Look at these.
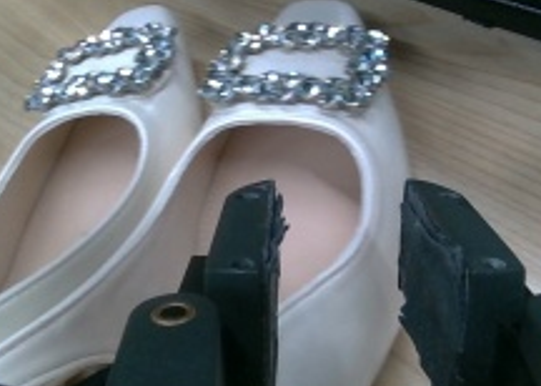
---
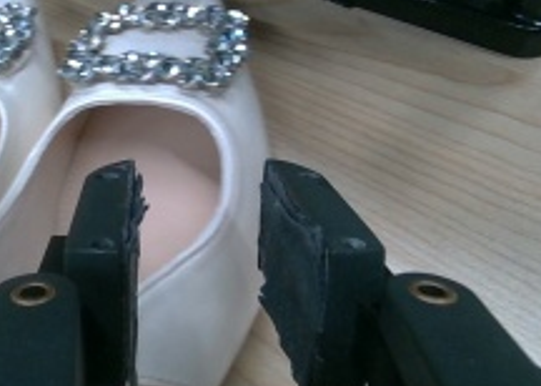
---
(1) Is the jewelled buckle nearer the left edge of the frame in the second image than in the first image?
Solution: yes
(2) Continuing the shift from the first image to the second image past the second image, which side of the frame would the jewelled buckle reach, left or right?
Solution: left
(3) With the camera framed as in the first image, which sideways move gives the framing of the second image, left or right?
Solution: right
